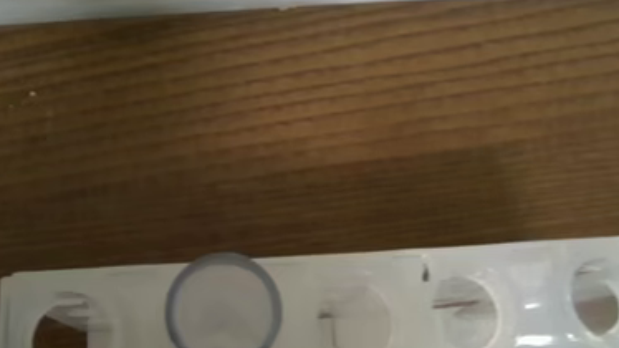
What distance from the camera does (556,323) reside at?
0.428 ft

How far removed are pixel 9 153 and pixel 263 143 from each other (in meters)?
0.11

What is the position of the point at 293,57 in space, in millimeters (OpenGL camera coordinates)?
(-8, 52, -249)

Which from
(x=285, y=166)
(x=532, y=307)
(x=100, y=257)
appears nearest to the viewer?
(x=532, y=307)

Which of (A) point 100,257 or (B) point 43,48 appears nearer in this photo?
(A) point 100,257

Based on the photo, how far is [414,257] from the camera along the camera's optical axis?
0.13 metres

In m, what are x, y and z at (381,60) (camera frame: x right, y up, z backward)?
(0.032, 0.051, -0.256)

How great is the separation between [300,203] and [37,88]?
124 mm

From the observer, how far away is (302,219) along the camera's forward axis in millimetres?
219

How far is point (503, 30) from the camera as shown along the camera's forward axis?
0.900ft

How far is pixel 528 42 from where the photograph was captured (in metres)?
0.27

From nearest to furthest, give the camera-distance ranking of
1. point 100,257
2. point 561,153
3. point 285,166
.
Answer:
point 100,257 < point 285,166 < point 561,153

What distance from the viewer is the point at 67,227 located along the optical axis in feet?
0.67

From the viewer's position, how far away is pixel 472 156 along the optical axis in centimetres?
24.4

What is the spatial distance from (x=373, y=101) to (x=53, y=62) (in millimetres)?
142

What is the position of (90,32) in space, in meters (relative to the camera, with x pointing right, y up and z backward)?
(-0.099, 0.064, -0.238)

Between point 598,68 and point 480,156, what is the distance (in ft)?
0.26

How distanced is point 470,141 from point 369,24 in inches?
2.83

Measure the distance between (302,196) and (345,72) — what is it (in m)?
0.06

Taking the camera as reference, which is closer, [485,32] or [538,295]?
[538,295]

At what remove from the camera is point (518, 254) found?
13.6 cm

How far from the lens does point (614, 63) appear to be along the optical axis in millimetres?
277

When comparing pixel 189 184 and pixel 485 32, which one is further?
pixel 485 32
